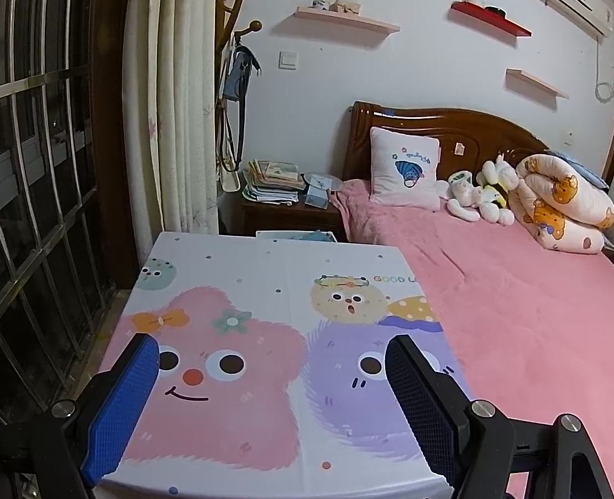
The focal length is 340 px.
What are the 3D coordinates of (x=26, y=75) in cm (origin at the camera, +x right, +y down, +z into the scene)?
(-57.9, -37.9, 46.3)

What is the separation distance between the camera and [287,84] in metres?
1.55

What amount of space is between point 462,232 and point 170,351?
1306 millimetres

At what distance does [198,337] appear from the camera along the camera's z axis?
570 millimetres

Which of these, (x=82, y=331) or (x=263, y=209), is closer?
(x=82, y=331)

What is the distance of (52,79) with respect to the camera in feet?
1.85

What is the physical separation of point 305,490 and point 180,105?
0.96m

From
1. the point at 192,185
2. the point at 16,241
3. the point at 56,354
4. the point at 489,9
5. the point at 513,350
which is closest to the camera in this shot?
the point at 16,241

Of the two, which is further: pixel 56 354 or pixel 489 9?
pixel 489 9

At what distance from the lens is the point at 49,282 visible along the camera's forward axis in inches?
26.02

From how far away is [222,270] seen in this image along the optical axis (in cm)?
74.7

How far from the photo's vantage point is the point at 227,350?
0.56 meters

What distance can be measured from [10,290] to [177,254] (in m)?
0.41

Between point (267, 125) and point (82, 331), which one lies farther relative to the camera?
point (267, 125)

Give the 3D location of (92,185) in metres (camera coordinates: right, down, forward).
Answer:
(-0.646, -0.197, 0.871)

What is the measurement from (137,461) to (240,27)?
1.58 m

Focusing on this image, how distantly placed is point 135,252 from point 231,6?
1.08m

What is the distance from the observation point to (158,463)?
36.0 cm

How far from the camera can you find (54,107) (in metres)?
0.60

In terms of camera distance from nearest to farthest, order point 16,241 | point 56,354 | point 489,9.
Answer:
point 16,241
point 56,354
point 489,9

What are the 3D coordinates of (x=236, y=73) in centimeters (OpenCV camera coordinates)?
(-24.6, -66.4, 113.3)

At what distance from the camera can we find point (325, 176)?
1703mm

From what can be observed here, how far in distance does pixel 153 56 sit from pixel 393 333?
0.88 metres
